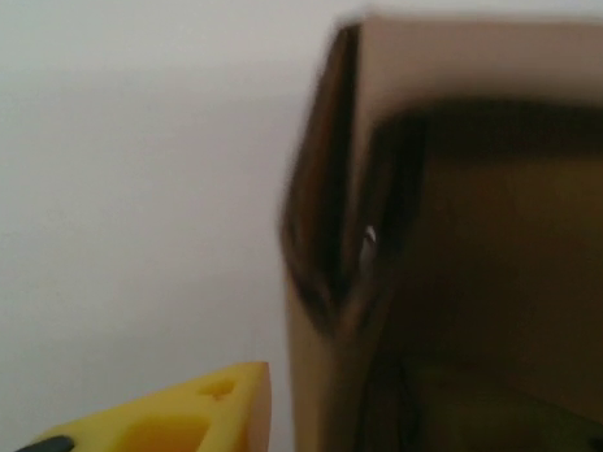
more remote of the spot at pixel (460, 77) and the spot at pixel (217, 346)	the spot at pixel (460, 77)
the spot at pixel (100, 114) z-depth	0.169 metres
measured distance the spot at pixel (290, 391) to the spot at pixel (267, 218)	0.049 metres
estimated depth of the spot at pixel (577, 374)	0.141 metres
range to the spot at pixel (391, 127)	0.173 metres
